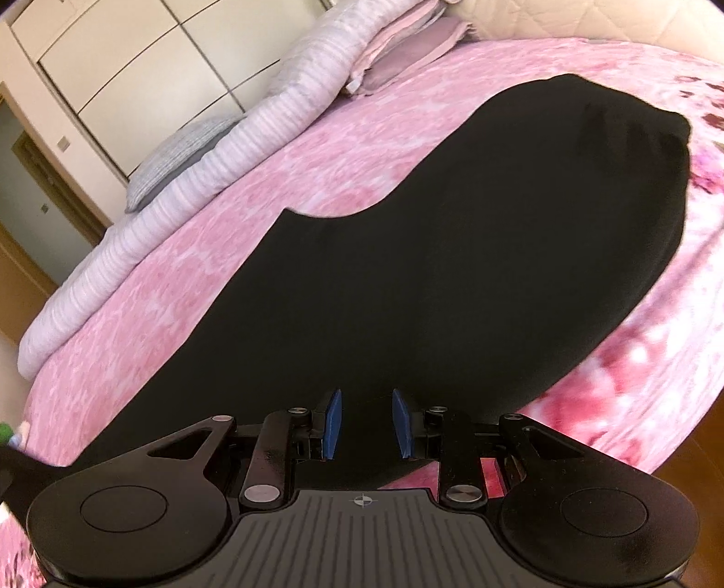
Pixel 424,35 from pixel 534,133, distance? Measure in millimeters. 791
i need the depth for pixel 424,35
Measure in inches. 29.2
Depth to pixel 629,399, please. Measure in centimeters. 12.2
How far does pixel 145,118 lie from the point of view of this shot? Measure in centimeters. 162.3
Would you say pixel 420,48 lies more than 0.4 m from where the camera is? Yep.
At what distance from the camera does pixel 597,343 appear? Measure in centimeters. 13.9
